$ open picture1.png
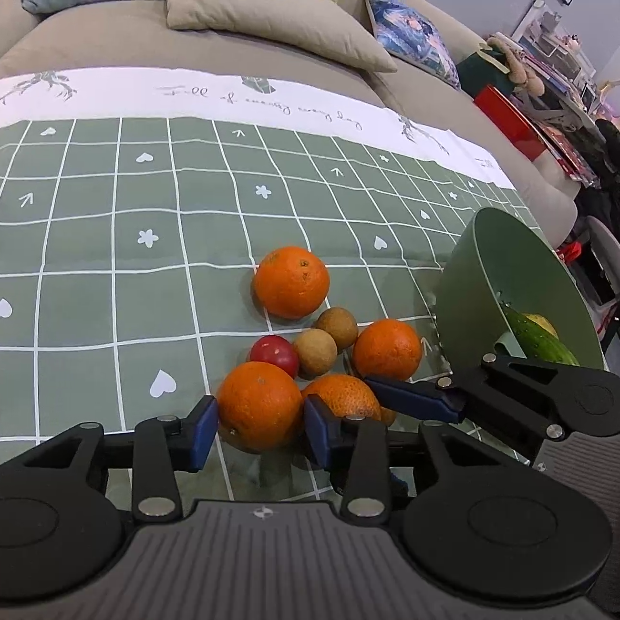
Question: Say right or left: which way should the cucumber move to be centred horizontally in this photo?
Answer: left

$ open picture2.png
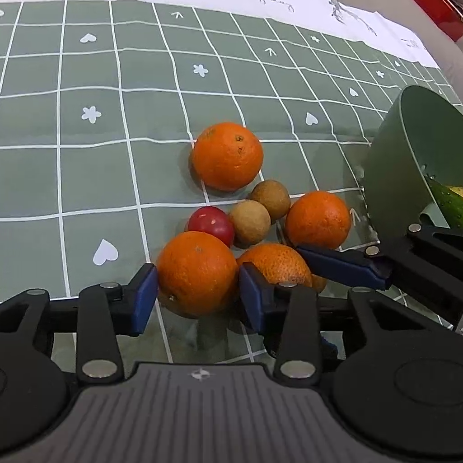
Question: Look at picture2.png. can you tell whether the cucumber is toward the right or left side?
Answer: right

